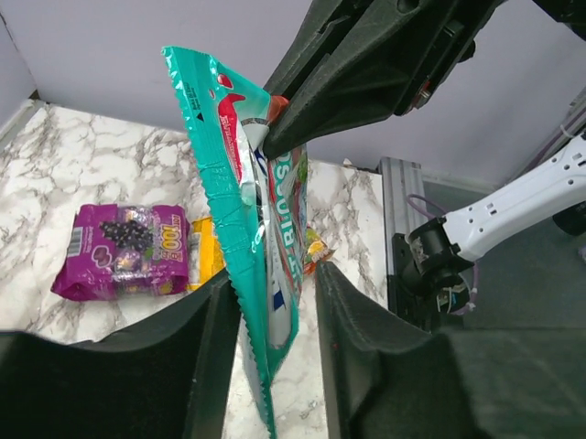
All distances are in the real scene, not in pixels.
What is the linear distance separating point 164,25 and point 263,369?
66.2cm

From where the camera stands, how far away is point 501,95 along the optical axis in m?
0.641

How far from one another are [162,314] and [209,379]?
0.066 feet

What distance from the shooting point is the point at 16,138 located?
64.8 centimetres

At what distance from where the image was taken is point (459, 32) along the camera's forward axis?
15.9 centimetres

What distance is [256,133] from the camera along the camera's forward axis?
5.67 inches

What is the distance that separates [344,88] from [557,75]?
2.104 feet

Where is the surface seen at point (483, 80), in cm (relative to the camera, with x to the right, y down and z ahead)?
(32.8, -25.2, 62.1)

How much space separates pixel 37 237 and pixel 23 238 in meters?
0.019

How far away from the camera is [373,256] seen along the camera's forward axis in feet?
2.101

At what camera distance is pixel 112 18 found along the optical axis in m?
0.610

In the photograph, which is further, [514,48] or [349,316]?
[514,48]

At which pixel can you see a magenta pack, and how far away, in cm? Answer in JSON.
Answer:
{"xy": [119, 251], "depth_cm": 49.0}

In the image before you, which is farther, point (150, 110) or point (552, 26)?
point (150, 110)

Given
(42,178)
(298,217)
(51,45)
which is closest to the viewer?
(298,217)

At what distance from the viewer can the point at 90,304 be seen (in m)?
0.502

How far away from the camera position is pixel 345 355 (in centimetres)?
7.2

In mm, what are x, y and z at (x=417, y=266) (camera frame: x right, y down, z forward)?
(179, 62, 528)

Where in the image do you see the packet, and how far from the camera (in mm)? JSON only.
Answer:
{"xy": [233, 184], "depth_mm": 115}
